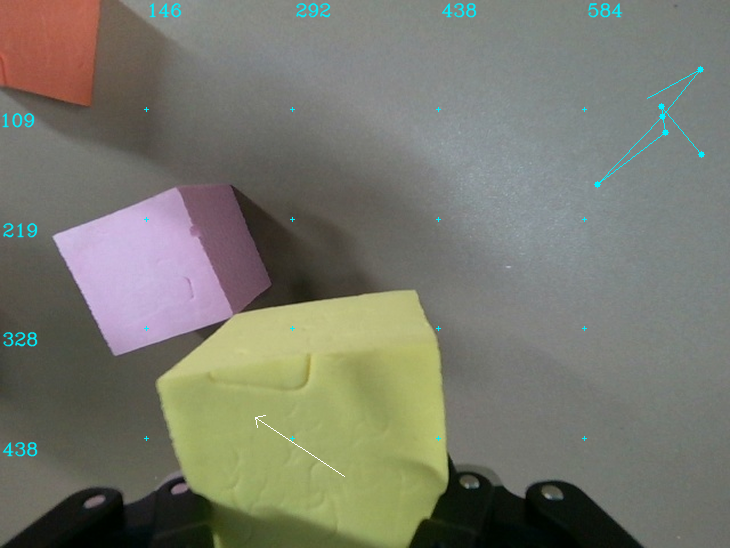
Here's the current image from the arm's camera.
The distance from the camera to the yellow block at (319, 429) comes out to 0.100 m.
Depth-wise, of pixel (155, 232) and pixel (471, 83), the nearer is pixel (155, 232).
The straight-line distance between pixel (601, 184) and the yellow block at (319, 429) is 0.191 m.
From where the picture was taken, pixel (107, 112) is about 0.232 m away.
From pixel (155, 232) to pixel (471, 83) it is 0.161 m.
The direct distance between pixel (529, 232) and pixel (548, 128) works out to 0.051 m.
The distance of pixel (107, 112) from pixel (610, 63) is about 0.254 m.
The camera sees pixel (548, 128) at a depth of 0.214 m.
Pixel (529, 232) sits 0.226 m from the camera.
